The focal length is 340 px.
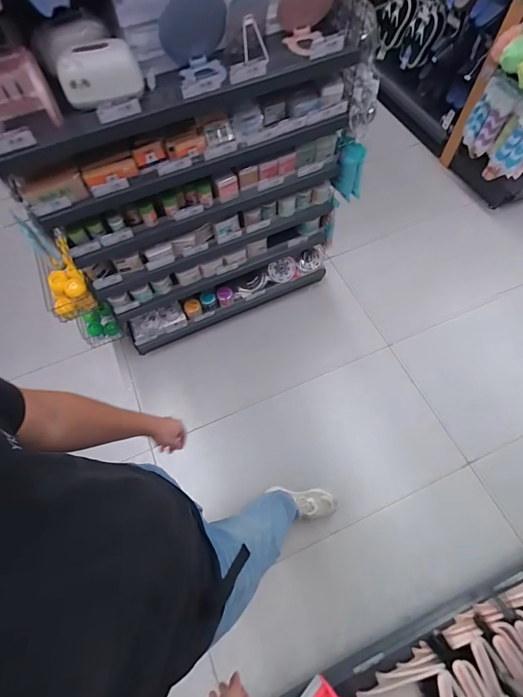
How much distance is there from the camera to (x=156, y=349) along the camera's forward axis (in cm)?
183.4

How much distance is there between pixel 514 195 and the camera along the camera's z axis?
6.567 feet

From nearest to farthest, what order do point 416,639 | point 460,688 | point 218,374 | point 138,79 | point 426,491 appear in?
point 138,79 → point 460,688 → point 416,639 → point 426,491 → point 218,374

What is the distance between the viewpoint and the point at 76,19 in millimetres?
893

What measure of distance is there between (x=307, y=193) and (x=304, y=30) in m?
0.50

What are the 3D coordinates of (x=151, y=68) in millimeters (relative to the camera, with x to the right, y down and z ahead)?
(-296, -754, 922)

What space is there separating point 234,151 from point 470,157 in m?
1.74

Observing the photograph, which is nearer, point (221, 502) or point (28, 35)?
point (28, 35)

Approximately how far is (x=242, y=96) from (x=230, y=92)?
0.122ft

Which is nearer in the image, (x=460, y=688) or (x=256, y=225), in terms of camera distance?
(x=460, y=688)

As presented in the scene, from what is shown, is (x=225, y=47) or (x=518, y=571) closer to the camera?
(x=225, y=47)

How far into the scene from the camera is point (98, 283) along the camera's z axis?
129.4 cm

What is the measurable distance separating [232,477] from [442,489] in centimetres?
89.2

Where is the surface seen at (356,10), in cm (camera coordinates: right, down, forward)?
(25.2, -89.4, 90.7)

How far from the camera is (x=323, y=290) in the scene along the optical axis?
6.244 ft

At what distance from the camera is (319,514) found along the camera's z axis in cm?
133.1

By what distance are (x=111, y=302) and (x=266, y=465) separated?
988 mm

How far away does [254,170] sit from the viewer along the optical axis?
118.4cm

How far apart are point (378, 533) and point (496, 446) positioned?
65.9 centimetres

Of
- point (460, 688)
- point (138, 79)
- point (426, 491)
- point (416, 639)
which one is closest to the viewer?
point (138, 79)

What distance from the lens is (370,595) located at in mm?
1317

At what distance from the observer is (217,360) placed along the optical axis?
1.92 metres

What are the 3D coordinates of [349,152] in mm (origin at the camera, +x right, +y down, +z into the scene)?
(322, -717, 1256)
